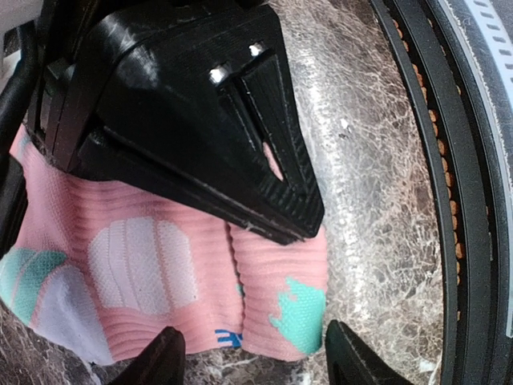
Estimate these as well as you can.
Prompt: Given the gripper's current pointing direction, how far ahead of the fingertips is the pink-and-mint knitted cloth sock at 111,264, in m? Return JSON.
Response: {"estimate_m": 0.021}

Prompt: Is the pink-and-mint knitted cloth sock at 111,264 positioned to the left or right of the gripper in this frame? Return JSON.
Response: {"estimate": "left"}

